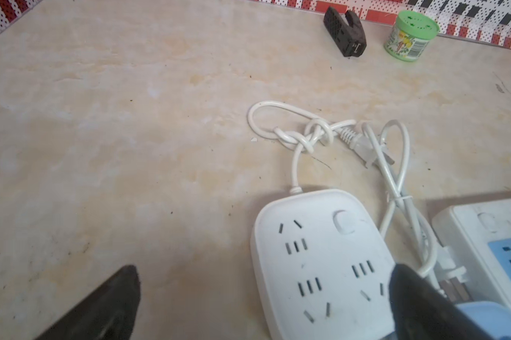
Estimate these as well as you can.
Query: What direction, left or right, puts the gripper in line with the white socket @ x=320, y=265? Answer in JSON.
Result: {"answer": "right"}
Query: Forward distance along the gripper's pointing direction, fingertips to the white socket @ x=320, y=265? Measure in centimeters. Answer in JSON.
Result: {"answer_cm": 6}
